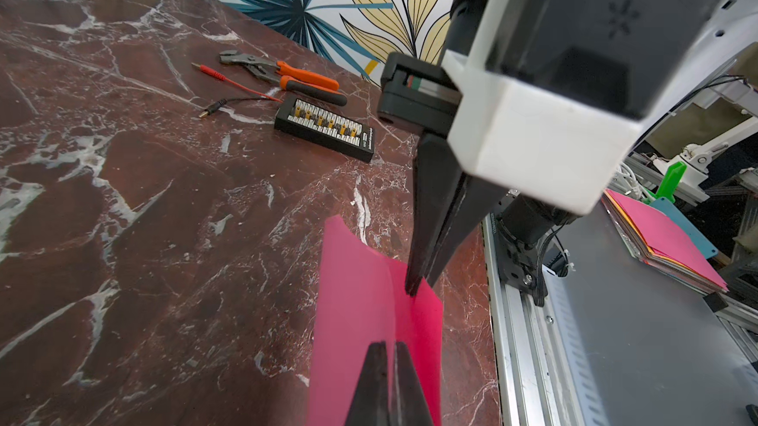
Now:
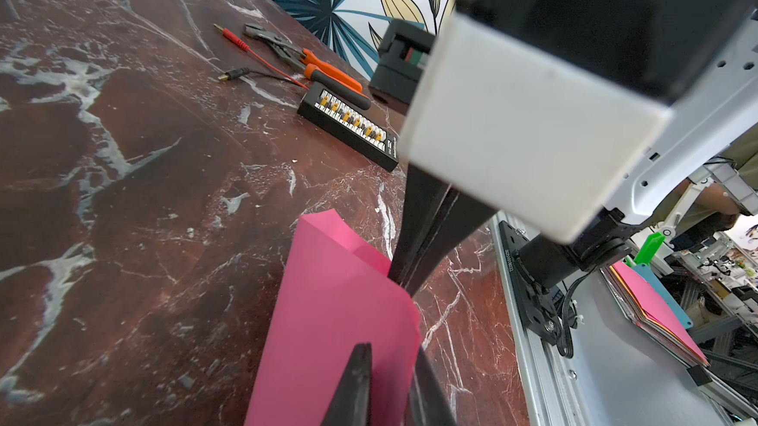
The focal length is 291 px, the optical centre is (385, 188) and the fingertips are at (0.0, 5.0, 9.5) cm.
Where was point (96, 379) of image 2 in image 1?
[131, 368]
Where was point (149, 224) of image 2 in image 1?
[155, 256]
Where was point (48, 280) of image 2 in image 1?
[91, 309]
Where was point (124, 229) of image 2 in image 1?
[137, 263]
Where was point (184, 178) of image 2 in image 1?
[178, 213]
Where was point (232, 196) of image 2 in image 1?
[218, 220]
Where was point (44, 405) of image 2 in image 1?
[102, 387]
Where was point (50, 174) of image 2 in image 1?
[80, 234]
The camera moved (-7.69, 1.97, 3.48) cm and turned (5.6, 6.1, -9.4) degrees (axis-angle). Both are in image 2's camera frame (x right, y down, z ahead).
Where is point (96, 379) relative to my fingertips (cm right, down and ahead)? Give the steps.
Same point in image 1: (131, 368)
Lens distortion: small
Corrected for the turn = (131, 368) rotated by (-5.6, -6.1, 9.4) degrees = (15, 378)
Parallax in x = 15 - 96 = -81 px
Pixels from centre = 15 - 385 = -370 px
Depth = (focal length · move right - pixels from centre · move ahead) / parallax = (291 · (-7.69) - (-370) · 3.48) / (-81) = (-2237.79 - (-1287.6)) / (-81) = -950.19 / (-81) = 11.7 cm
Right of the camera ≈ -11.7 cm
Down from the camera ≈ 7.2 cm
Offset = (right, down, depth) - fingertips = (-11.7, 7.2, 11.7) - (0.0, 5.0, 9.5) = (-11.7, 2.2, 2.2) cm
Between the fingers? no
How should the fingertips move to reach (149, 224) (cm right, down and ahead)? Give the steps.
Same point in image 1: (155, 256)
Lens distortion: small
Corrected for the turn = (155, 256) rotated by (-5.6, -6.1, 9.4) degrees = (82, 249)
Parallax in x = 82 - 149 = -67 px
Pixels from centre = 82 - 385 = -303 px
Depth = (focal length · move right - pixels from centre · move ahead) / parallax = (291 · (-7.69) - (-303) · 3.48) / (-67) = (-2237.79 - (-1054.44)) / (-67) = -1183.35 / (-67) = 17.7 cm
Right of the camera = (x - centre x) · depth / focal length = (149 - 385) · 17.7 / 291 = -14.4 cm
Down from the camera = (y - centre y) · depth / focal length = (224 - 188) · 17.7 / 291 = 2.2 cm
Offset = (right, down, depth) - fingertips = (-14.4, 2.2, 17.7) - (0.0, 5.0, 9.5) = (-14.4, -2.8, 8.2) cm
Between the fingers? no
